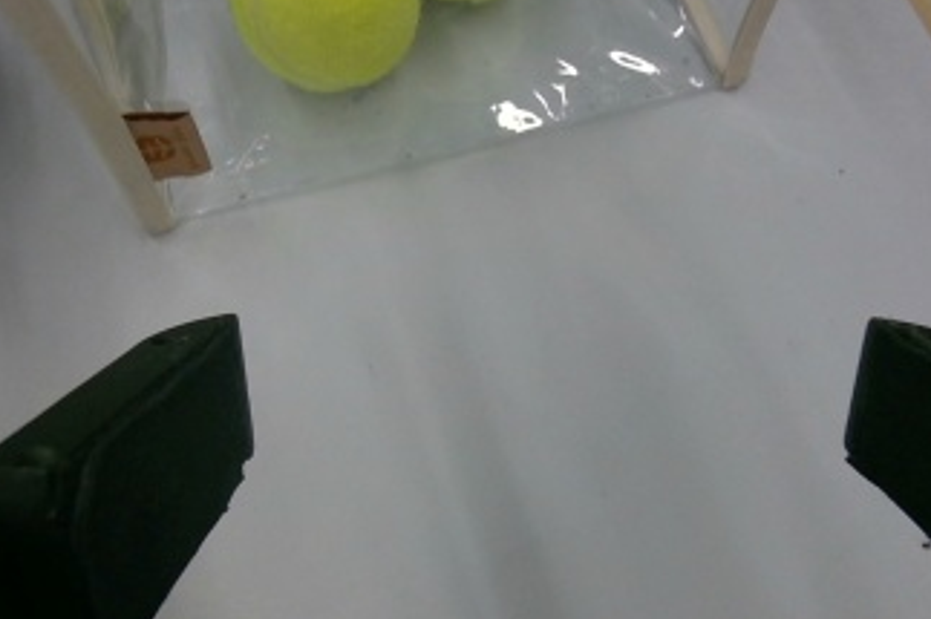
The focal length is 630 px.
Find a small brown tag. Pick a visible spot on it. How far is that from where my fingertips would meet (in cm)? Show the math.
Where the fingertips would meet: at (544, 335), depth ≈ 11.2 cm
Small brown tag: at (165, 142), depth ≈ 18.5 cm
Forward = object depth − fingertip depth = 18.5 − 11.2 = 7.3 cm
Right of the fingertips ≈ -10.6 cm
Down from the fingertips ≈ -5.3 cm
Total distance = √(forward² + right² + down²) = √(7.3² + (-10.6)² + (-5.3)²) = 13.9 cm
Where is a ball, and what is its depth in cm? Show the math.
Pixel: (324, 10)
Edge pixels: (237, 24), (416, 24)
Apparent size = 416 − 237 = 179 px
Actual size ≈ 6.0 cm
Depth = focal length × actual size / apparent size = 630 × 6.0 / 179 = 21.1 cm
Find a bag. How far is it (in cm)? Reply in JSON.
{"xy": [534, 70], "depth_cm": 26.8}
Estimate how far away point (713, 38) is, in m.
0.281
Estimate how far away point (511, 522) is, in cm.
20.9
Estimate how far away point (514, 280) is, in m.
0.236
